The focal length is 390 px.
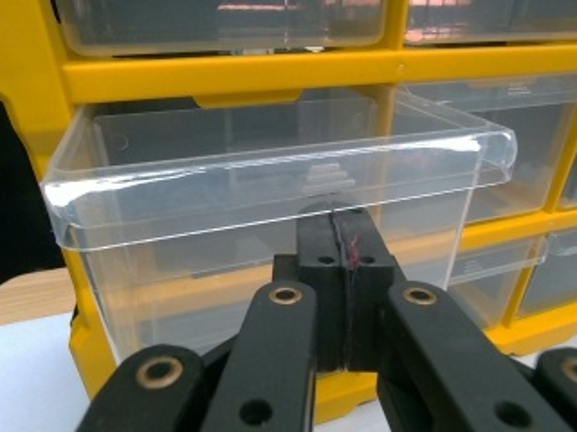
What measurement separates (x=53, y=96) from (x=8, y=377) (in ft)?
0.822

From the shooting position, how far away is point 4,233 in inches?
42.72

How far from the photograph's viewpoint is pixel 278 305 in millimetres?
72

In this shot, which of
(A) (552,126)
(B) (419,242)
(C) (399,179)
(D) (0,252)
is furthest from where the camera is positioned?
(D) (0,252)

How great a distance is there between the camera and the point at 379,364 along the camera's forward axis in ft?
0.275

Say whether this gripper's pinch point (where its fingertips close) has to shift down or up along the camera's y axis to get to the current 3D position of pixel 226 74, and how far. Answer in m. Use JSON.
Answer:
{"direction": "up", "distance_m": 0.056}

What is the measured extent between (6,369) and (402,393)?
31.2 centimetres

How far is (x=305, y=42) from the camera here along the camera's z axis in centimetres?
14.3

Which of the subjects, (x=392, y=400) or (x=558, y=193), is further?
(x=558, y=193)

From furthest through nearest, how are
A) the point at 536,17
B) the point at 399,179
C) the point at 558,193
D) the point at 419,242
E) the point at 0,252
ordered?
the point at 0,252, the point at 558,193, the point at 536,17, the point at 419,242, the point at 399,179

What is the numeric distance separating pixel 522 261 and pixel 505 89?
11.5cm

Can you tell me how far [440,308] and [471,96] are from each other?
131 mm

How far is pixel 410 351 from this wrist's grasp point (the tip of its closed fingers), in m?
0.052

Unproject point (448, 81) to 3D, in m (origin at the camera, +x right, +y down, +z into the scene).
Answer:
(0.067, -0.057, 0.165)

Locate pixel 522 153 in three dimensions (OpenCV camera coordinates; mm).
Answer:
(126, -33, 209)

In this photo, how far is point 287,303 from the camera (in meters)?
0.072

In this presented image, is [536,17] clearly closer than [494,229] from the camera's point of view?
Yes

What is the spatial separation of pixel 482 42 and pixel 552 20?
1.42 inches

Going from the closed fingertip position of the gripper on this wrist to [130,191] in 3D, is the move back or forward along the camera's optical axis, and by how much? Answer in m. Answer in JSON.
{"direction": "back", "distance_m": 0.036}

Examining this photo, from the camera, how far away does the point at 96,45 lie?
0.407ft

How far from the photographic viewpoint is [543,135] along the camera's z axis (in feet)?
0.678

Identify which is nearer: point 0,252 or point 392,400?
point 392,400

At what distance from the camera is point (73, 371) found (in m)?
0.278

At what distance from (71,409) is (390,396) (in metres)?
0.255

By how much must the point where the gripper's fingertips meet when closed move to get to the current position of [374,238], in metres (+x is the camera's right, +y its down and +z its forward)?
(0.010, -0.002, -0.022)

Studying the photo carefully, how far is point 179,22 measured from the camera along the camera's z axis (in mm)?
128

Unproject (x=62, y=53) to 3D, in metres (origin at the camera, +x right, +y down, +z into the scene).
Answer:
(-0.070, -0.050, 0.120)
